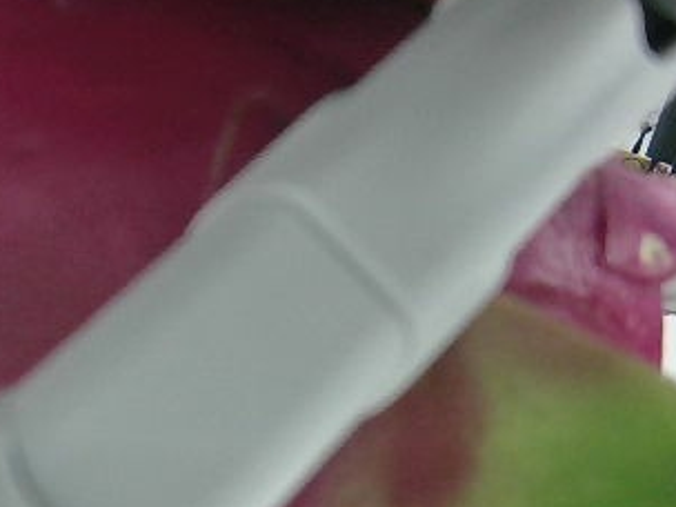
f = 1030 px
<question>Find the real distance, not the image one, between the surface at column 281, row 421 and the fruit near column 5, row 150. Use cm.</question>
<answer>About 3.8 centimeters.</answer>
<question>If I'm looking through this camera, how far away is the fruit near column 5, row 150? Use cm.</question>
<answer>About 8.6 centimeters.</answer>
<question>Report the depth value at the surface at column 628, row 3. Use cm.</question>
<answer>About 7.3 centimeters.</answer>
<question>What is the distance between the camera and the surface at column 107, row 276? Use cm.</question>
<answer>About 8.1 centimeters.</answer>
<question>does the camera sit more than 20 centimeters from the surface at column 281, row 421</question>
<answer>No.</answer>
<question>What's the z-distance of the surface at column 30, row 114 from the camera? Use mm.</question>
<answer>About 87 millimeters.</answer>
